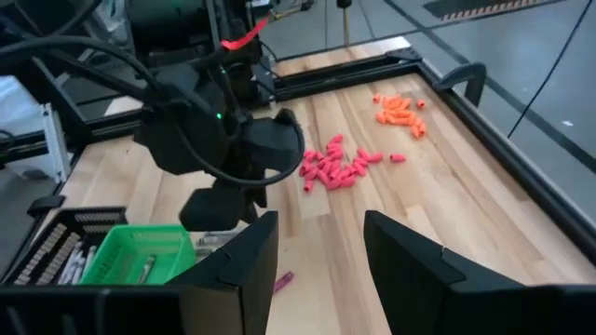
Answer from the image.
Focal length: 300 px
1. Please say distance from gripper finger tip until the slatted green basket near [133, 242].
That's about 37.6 centimetres.
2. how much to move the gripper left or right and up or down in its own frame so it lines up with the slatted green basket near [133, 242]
It's 22.6 centimetres left and 17.6 centimetres down.
